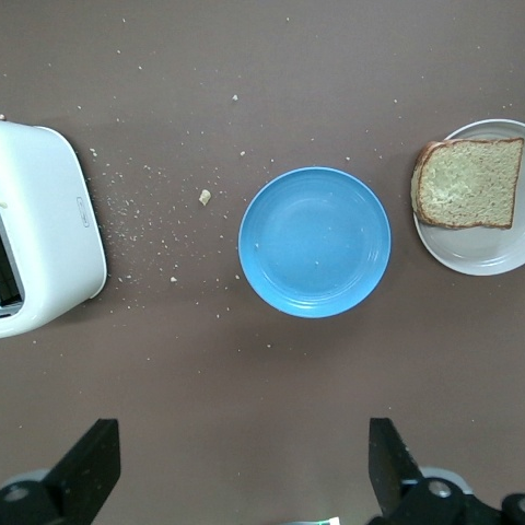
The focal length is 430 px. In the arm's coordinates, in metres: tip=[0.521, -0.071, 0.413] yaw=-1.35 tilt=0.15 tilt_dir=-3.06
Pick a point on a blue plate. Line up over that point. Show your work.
Blue plate: at (314, 245)
Spot straight below the gripper: (271, 240)
Offset right in the image ≈ 0.057 m
Offset up in the image ≈ -0.008 m
Image right, in the arm's axes = (cos(yaw), sin(yaw)) = (cos(-1.35), sin(-1.35)) = (0.219, -0.976)
Image up, in the arm's axes = (-sin(yaw), cos(yaw)) = (0.976, 0.219)
Move = offset right × image right + offset up × image up = 0.057 × (0.219, -0.976) + (-0.008) × (0.976, 0.219) = (0.005, -0.057) m
Target = tip + move = (0.521, -0.071) + (0.005, -0.057) = (0.526, -0.128) m
Length of the move = √(0.005² + (-0.057)²) = 0.057 m
Lined up already (within 0.02 m)? 0.057 ≥ 0.02, so no
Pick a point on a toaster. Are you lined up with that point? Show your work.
Toaster: at (8, 179)
Spot straight below the gripper: (271, 240)
Offset right in the image ≈ -0.247 m
Offset up in the image ≈ 0.090 m
Image right, in the arm's axes = (cos(yaw), sin(yaw)) = (cos(-1.35), sin(-1.35)) = (0.219, -0.976)
Image up, in the arm's axes = (-sin(yaw), cos(yaw)) = (0.976, 0.219)
Move = offset right × image right + offset up × image up = -0.247 × (0.219, -0.976) + 0.090 × (0.976, 0.219) = (0.034, 0.261) m
Target = tip + move = (0.521, -0.071) + (0.034, 0.261) = (0.555, 0.190) m
Length of the move = √(0.034² + 0.261²) = 0.263 m
Lined up (within 0.02 m)? 0.263 ≥ 0.02, so no
